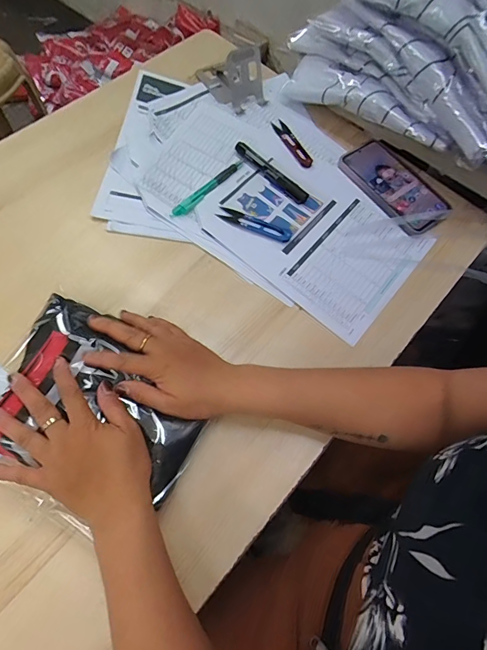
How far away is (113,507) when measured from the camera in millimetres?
324

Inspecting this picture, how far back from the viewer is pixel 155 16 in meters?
1.707

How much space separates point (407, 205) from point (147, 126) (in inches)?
15.54

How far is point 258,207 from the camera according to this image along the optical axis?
0.544 meters

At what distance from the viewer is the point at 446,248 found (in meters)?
0.544

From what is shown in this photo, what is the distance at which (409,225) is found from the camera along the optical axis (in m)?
0.544

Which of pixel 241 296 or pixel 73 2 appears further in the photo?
pixel 73 2

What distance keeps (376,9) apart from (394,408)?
0.514 metres

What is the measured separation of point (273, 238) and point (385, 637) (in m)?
0.419

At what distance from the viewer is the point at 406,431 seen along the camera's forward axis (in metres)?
0.373

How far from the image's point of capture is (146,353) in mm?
401

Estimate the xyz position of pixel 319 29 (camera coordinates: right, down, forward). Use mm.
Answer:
(110, -426, 567)

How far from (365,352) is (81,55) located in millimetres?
1726

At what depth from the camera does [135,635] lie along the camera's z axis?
276 mm

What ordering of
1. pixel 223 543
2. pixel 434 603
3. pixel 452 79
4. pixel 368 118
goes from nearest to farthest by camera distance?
pixel 434 603 < pixel 223 543 < pixel 452 79 < pixel 368 118

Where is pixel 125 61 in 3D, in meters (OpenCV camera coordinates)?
(-0.446, -0.993, 1.481)

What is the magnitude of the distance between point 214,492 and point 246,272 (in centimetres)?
26.1

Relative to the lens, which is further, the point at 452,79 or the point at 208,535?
the point at 452,79

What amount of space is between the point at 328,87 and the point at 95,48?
150.7 cm

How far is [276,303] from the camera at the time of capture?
496mm

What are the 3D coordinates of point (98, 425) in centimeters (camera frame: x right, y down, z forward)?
(-13.3, 9.2, 36.1)

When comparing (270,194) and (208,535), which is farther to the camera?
(270,194)

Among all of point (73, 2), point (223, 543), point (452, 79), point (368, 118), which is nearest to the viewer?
point (223, 543)
